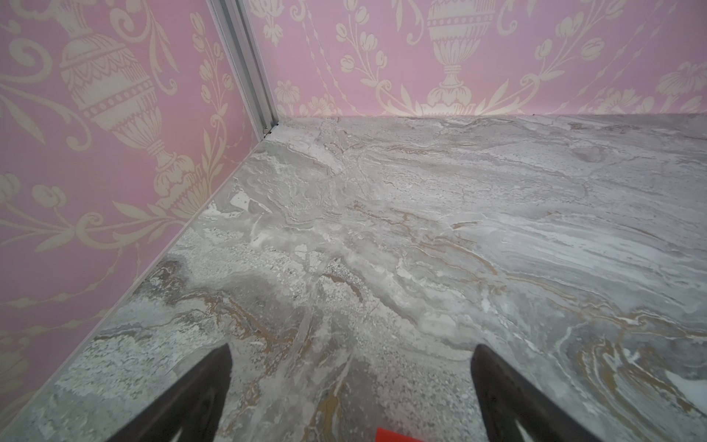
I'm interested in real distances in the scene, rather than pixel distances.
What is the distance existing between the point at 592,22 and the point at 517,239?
29.8 centimetres

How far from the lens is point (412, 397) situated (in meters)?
0.14

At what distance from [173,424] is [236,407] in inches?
3.92

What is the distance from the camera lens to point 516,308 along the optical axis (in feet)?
0.55

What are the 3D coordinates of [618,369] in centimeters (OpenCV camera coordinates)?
(15.0, 8.0, 13.9)

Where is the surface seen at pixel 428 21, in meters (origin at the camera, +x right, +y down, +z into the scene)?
(0.105, -0.247, 0.337)

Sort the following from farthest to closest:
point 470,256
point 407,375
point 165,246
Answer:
1. point 165,246
2. point 470,256
3. point 407,375

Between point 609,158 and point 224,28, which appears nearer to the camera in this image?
point 609,158

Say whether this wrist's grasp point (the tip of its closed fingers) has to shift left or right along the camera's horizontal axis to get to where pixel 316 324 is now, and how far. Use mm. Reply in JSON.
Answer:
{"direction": "left", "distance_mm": 24}

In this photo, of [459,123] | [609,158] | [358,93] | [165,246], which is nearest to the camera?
[609,158]

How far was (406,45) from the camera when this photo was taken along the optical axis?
361mm

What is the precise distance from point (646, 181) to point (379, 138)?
273 millimetres

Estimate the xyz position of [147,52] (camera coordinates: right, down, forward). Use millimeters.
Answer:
(-227, -172, 277)

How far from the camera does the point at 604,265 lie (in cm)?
18.2

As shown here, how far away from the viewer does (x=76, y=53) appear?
0.22 meters

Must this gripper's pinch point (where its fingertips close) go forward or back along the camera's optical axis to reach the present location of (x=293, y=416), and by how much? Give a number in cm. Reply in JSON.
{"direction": "forward", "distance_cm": 4.7}

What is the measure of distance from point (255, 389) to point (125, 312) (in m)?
0.14

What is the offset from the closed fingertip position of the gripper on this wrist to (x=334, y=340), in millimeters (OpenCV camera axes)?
(-11, 27, 73)

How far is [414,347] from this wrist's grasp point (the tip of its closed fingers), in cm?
8.1

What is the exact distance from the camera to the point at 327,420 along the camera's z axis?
138 millimetres

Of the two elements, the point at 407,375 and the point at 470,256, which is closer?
the point at 407,375

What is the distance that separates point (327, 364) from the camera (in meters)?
0.16

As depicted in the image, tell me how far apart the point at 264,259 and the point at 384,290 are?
0.11 m

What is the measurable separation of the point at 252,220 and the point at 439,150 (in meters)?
0.23

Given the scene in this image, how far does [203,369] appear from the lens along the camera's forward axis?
0.08 m

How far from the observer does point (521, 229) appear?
0.21 m

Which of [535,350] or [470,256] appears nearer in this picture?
[535,350]
